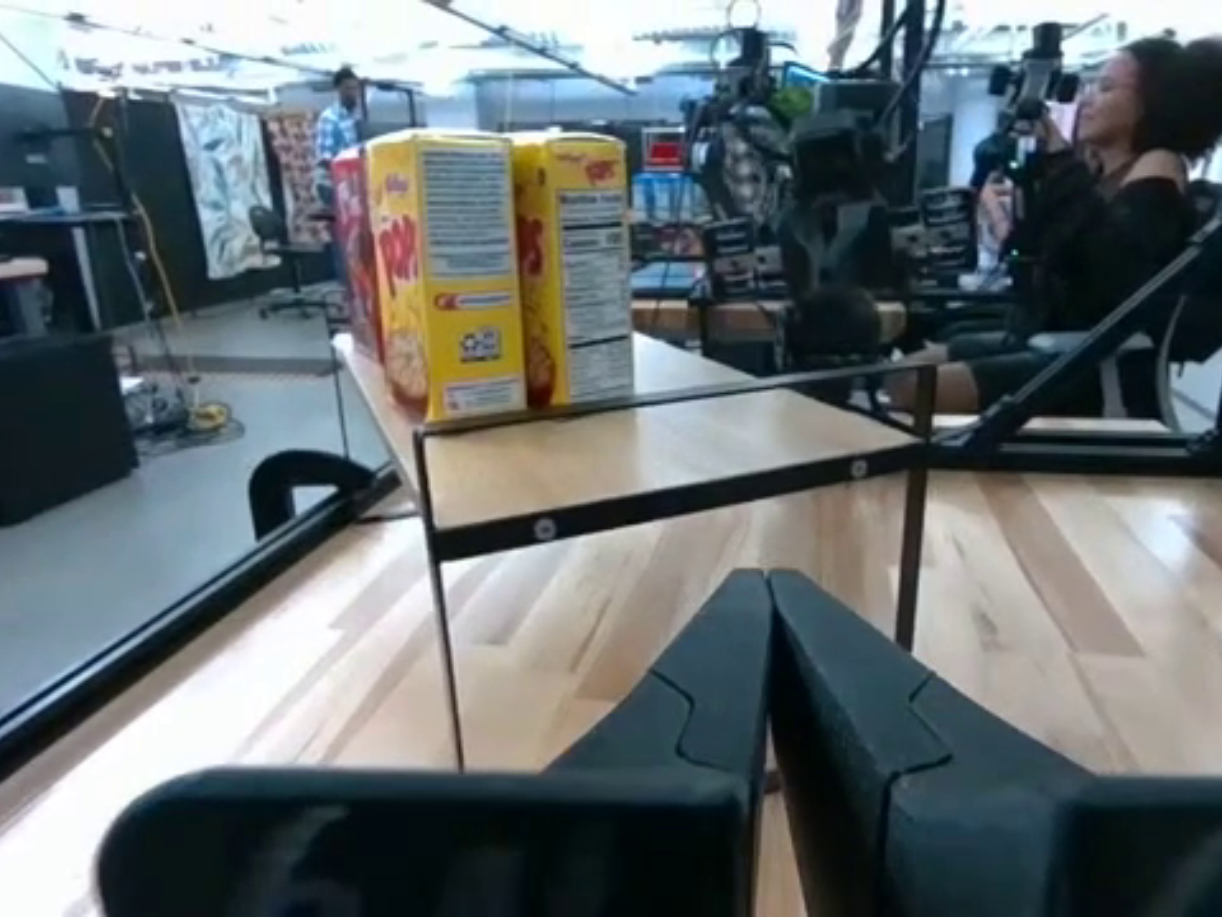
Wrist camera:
Need to know the nearer one: the yellow cereal box at column 566, row 164 or the red box at column 350, row 225. Return JSON. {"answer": "yellow cereal box"}
Sanity check: how long is the yellow cereal box at column 566, row 164 really in millimeters? Return JSON. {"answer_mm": 116}
Do you know how wide the yellow cereal box at column 566, row 164 is in millimeters? Return JSON. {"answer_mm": 47}
